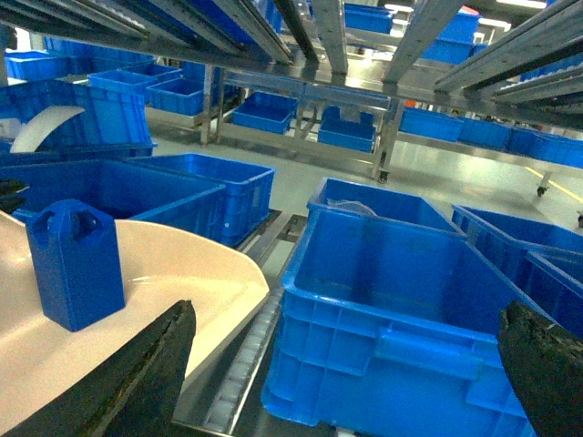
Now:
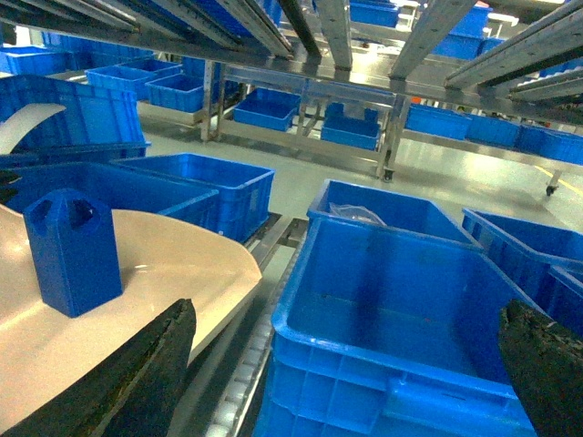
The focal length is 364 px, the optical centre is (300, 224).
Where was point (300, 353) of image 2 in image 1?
[305, 308]
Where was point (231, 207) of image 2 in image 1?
[237, 200]
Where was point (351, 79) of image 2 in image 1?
[346, 83]
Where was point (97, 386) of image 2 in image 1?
on the gripper
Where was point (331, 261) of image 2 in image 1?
[329, 249]
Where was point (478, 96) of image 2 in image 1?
[465, 99]
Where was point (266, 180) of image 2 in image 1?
[267, 178]
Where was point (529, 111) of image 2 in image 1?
[512, 113]
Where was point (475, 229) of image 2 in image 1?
[464, 223]
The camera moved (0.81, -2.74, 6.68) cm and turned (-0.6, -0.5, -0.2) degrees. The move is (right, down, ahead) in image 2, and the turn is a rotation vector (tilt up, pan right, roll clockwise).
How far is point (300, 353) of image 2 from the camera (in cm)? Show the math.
In image 1: (305, 308)
Lens distortion: small
With the camera's turn undone = (305, 308) rotated by (0.6, 0.5, 0.2) degrees = (308, 304)
Disparity in y = 304 - 353 = -49 px
Pixels from centre = 304 - 224 = 80 px
Depth = (focal length × move down - pixels from centre × move ahead) / disparity = (364 × (-2.74) - 80 × 6.68) / (-49) = (-997.36 - 534.4) / (-49) = -1531.76 / (-49) = 31.3 cm
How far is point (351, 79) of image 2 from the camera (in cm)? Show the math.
In image 1: (346, 83)
Lens distortion: small
With the camera's turn undone = (346, 83) rotated by (0.6, 0.5, 0.2) degrees = (350, 79)
Disparity in x = 350 - 351 = -1 px, too small to triangulate
Depth by eye ≈ 95.5 cm
